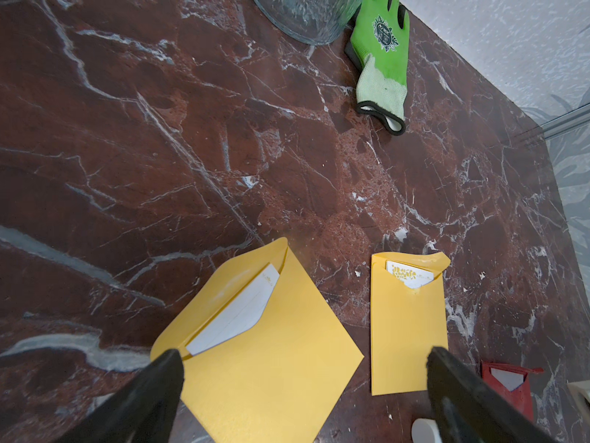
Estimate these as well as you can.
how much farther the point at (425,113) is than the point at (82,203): 20.5 cm.
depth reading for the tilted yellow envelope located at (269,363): 17.1 cm.
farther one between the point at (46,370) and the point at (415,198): The point at (415,198).
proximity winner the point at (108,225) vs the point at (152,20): The point at (108,225).
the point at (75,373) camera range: 12.9 cm.
